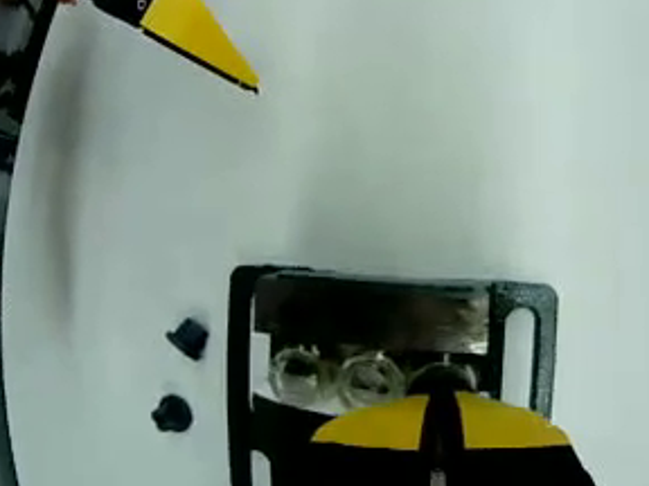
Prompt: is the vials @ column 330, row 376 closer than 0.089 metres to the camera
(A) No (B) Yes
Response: A

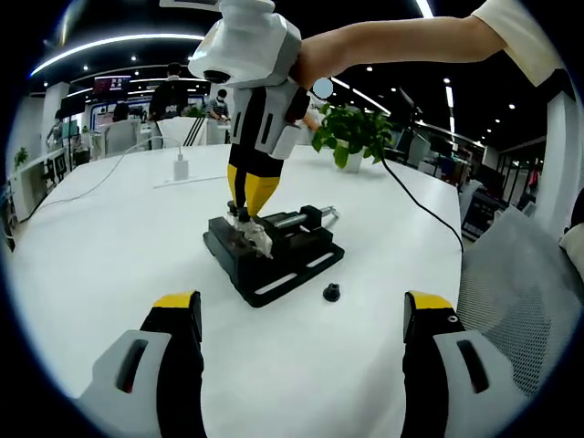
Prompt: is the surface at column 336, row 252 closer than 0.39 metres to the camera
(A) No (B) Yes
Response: B

